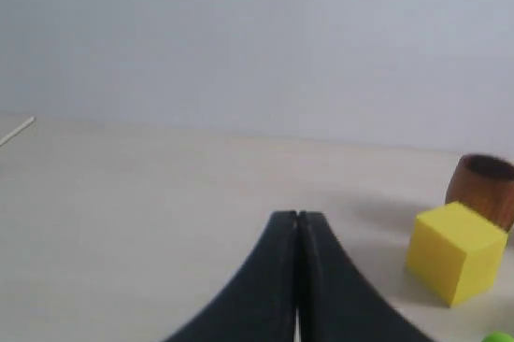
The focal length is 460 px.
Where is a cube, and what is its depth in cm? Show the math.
Location: (455, 250)
Edge pixels: (414, 227), (494, 279)
Size in pixels = √((494 − 414)² + (279 − 227)²) = 95 px
Real size ≈ 8.6 cm
Distance = focal length × real size / size in pixels = 460 × 8.6 / 95 = 41.6 cm
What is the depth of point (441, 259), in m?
0.41
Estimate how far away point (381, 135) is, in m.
0.70
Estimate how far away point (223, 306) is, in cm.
7.4
